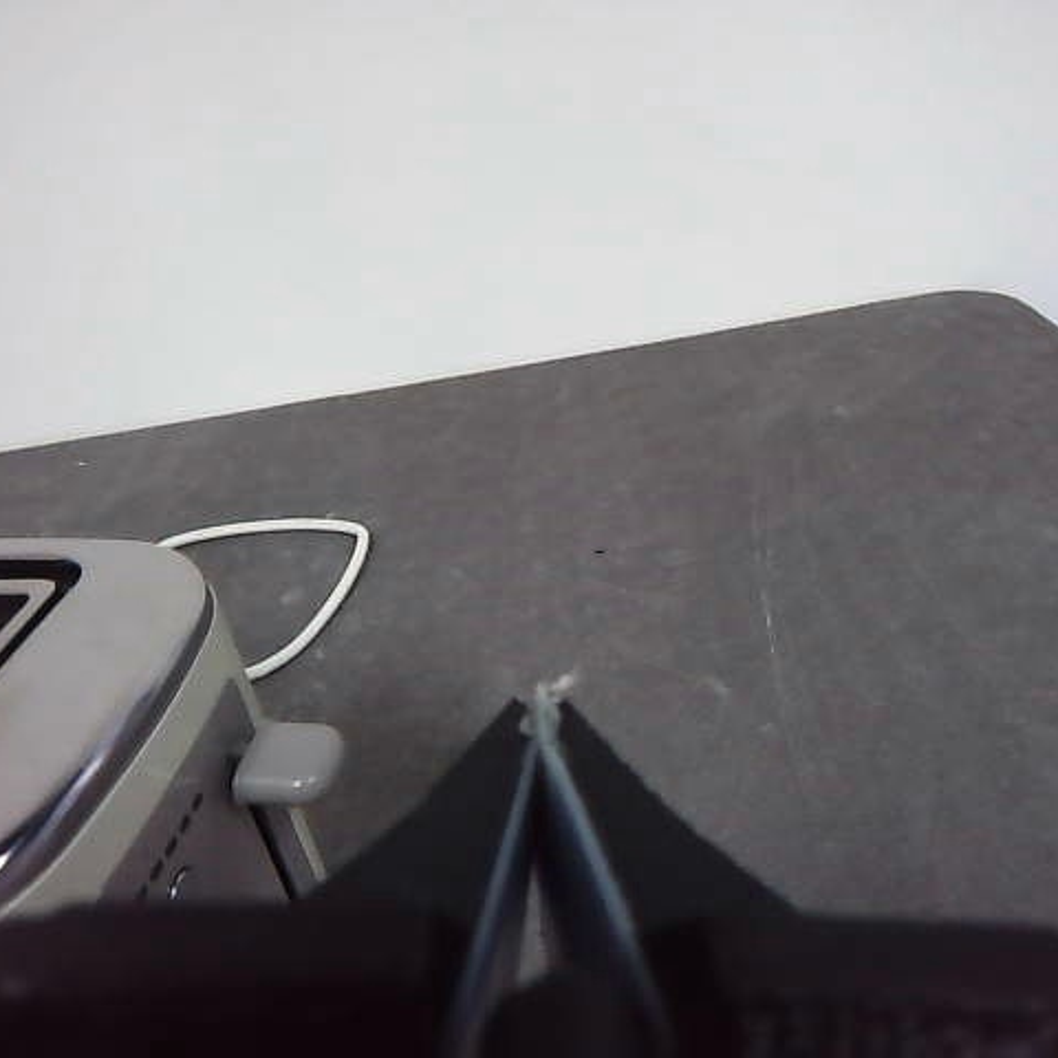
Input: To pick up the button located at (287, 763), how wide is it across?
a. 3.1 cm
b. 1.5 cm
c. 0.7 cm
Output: a
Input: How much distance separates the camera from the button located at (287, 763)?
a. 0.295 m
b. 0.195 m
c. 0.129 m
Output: a
